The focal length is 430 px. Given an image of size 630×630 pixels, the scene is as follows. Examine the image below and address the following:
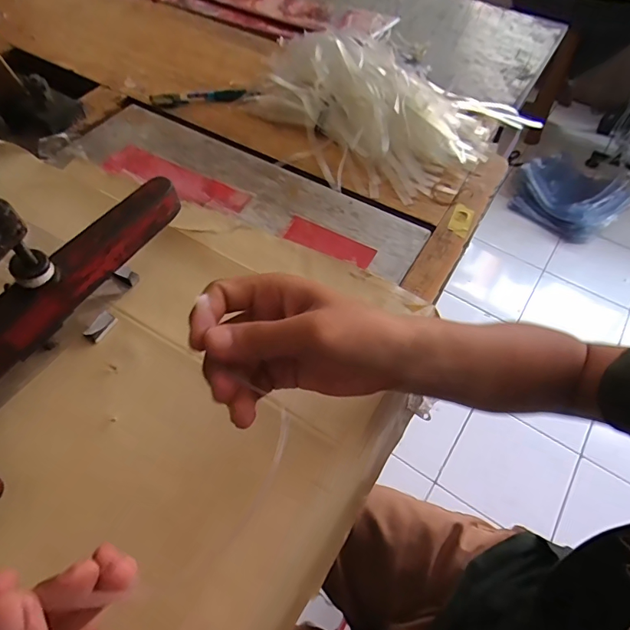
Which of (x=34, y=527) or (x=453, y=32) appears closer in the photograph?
(x=34, y=527)

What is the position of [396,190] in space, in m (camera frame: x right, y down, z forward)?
(0.088, -0.134, 0.464)

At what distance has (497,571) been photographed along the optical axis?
0.434 m

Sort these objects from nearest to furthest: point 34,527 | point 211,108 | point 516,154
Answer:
point 34,527 → point 211,108 → point 516,154

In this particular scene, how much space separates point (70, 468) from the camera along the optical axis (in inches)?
11.31

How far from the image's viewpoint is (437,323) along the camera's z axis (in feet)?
0.937

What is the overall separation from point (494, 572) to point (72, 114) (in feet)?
2.263

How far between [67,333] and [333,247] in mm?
240

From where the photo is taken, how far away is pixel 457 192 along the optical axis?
46.3 centimetres

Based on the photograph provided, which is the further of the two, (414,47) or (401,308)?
(414,47)

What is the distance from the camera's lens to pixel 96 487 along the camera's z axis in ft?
0.923

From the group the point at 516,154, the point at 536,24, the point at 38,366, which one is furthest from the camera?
the point at 516,154

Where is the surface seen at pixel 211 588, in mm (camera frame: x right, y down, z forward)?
(-62, 163, 256)

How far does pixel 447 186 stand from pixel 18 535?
474mm

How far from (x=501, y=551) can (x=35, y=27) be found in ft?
3.082

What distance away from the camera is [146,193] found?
352 mm

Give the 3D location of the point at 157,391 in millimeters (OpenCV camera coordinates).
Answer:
(-118, 57, 320)

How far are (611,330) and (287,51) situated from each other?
1906mm

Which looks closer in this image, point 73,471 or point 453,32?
point 73,471

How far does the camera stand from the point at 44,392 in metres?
0.319

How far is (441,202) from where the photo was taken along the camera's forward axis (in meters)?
0.459

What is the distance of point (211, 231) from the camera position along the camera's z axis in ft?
1.348

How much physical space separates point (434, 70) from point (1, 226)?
2.007 ft
